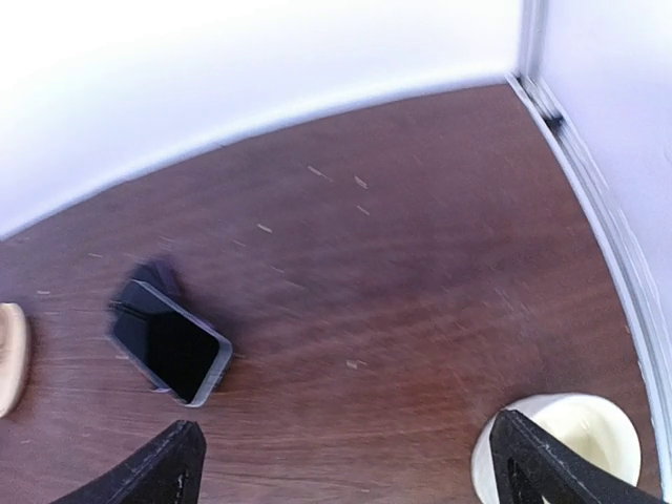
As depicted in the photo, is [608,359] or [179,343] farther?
[179,343]

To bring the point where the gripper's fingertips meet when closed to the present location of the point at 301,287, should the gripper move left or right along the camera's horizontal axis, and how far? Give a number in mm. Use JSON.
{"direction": "left", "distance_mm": 39}

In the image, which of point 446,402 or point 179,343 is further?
point 179,343

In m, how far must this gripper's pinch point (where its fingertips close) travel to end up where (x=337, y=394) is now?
0.196

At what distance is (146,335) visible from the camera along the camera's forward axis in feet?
1.014

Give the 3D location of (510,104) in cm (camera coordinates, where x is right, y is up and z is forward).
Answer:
(21.0, 18.0, 38.3)

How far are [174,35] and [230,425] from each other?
43.1 centimetres

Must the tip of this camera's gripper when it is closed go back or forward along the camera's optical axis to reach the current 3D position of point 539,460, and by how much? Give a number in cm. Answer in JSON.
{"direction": "back", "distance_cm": 2.5}

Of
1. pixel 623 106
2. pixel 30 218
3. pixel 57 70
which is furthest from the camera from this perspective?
pixel 30 218

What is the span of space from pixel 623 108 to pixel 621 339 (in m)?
0.223

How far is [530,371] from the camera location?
0.248m

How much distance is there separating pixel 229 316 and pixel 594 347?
1.108 feet

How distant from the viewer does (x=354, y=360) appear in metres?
0.288

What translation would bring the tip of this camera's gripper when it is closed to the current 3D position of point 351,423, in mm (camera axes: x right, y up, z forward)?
(6, -85, 171)

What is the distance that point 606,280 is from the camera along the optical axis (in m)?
0.262

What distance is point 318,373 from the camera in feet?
0.951

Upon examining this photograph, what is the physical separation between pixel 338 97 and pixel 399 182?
16.9cm

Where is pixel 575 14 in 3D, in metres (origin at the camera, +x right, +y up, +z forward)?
(0.260, 0.261, 0.275)

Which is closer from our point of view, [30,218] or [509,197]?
[509,197]

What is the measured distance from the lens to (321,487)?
242 mm

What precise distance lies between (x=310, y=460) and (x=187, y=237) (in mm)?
282

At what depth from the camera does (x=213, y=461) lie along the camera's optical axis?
26.8 centimetres

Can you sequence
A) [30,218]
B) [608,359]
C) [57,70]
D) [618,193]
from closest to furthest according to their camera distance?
[608,359] → [618,193] → [57,70] → [30,218]

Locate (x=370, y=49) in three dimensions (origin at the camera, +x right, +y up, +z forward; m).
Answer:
(0.036, 0.248, 0.393)

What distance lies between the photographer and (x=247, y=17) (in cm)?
34.0

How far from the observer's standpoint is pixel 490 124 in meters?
0.374

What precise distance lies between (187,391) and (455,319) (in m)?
0.239
